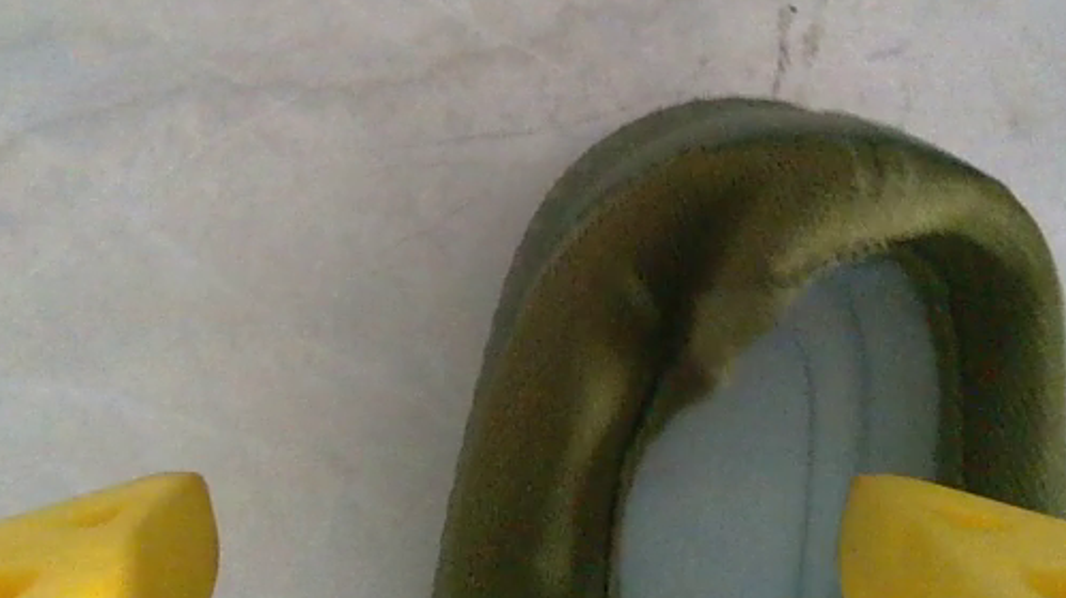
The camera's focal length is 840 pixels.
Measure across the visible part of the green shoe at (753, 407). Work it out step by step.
Physical size ≈ 7.3 cm
Endpoints: (473, 407), (1064, 407)
Size in pixels = 1064 - 473 = 591 px
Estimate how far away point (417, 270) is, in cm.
13.7
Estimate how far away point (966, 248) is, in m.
0.096
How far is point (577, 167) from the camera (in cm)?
13.1
